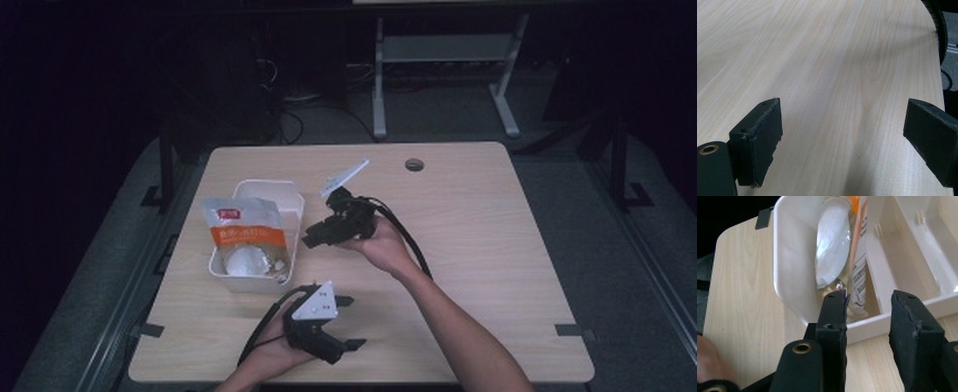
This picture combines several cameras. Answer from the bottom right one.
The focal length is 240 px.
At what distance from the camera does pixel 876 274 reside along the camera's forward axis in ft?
0.874

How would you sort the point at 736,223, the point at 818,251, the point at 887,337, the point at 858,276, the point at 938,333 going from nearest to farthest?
1. the point at 938,333
2. the point at 858,276
3. the point at 887,337
4. the point at 818,251
5. the point at 736,223

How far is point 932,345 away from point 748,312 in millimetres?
267

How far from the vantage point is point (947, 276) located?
23.4 centimetres

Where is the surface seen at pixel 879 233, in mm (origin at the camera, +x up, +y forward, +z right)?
(74, 289, 64)

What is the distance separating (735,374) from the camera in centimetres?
26.3

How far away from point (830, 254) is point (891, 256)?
0.091 m

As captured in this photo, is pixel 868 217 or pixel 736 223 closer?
pixel 868 217

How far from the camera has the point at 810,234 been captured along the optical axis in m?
0.273

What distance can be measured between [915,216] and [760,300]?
0.702 ft

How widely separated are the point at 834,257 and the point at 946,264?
0.122 metres

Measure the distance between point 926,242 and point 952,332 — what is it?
11.0 cm

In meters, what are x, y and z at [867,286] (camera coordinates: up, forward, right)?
(0.008, 0.260, 0.044)

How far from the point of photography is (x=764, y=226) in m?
0.387

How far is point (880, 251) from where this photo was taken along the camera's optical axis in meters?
0.280

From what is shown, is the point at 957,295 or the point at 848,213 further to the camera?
the point at 848,213

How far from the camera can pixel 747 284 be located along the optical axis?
33.2 cm

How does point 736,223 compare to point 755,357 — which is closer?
point 755,357

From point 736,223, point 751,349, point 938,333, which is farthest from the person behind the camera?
point 736,223

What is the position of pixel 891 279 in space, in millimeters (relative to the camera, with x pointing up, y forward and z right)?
(16, 256, 70)

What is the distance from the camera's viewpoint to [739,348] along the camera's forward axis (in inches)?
11.04

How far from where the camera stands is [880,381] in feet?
0.679
